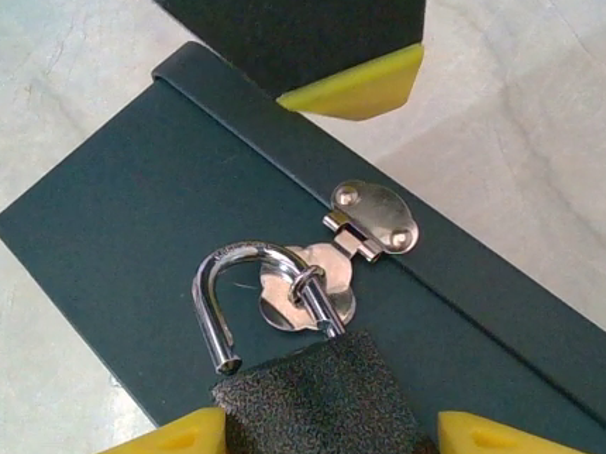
From the camera's view, compared with the dark box at (137, 219), is the padlock at (320, 437) right or left?
=> right
Imagine the robot picked up the dark box at (137, 219) and placed it at the padlock at (320, 437). Would it have moved the object closer to the camera or farther from the camera?
=> closer
Up or down: which image direction moves the gripper away from the dark box at (137, 219)?
=> down
Vertical direction only, in the image: which way is the padlock at (320, 437) from the dark box at (137, 219), up or down?
=> down
